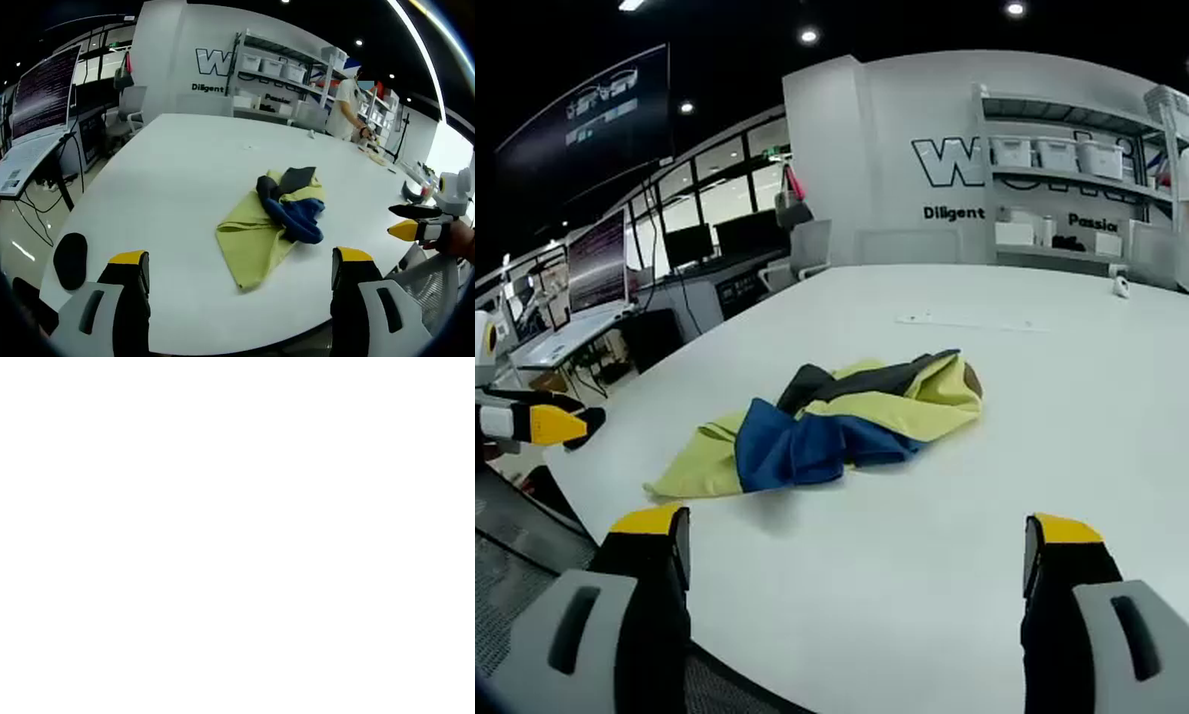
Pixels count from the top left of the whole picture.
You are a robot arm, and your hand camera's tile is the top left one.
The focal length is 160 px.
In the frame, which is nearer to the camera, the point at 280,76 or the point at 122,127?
the point at 122,127

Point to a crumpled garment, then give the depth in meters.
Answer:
(280, 219), 0.262 meters

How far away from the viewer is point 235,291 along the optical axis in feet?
0.581

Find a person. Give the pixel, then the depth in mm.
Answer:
(347, 109), 1170 mm

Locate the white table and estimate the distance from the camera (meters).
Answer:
[174, 178], 0.373 meters

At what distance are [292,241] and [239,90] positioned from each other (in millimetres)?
2426

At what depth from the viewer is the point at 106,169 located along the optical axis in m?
0.352

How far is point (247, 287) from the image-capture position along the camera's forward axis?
0.597 feet

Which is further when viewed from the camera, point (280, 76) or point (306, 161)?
point (280, 76)

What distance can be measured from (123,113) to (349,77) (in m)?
3.699

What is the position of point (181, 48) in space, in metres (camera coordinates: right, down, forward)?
(-0.910, -2.062, 1.872)

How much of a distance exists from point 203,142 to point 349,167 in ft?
2.305

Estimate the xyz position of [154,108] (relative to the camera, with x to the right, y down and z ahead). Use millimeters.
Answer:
(-1340, -1123, 2225)

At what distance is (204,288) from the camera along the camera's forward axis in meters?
0.174

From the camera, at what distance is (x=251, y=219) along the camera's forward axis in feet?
0.962

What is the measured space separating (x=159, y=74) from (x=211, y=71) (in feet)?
2.806

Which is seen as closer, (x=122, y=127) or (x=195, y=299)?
(x=195, y=299)

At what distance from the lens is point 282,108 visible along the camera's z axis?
2.352m

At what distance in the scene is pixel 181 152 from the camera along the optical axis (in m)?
0.496

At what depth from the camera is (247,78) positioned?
7.961 ft
